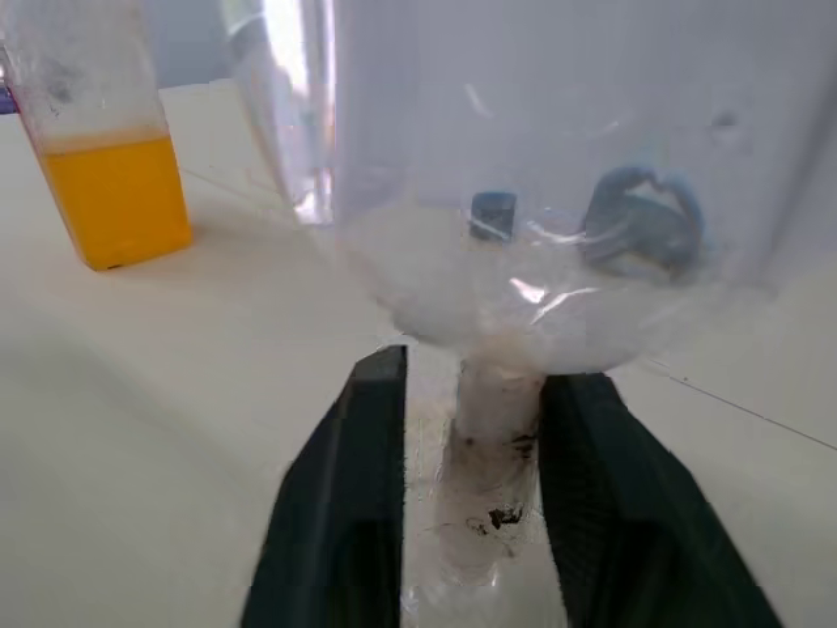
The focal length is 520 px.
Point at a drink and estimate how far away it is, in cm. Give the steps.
Pixel: (135, 228)
Edge pixels: (104, 136), (130, 263)
Size in the image = sqrt((130 - 104)^2 + (263 - 136)^2) = 130 px
Actual size: about 6.3 cm
Distance from the camera = focal length * actual size / size in the image = 520 * 6.3 / 130 = 25.2 cm
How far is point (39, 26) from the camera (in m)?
0.21
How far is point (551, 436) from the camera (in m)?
0.08
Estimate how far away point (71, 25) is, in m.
0.22
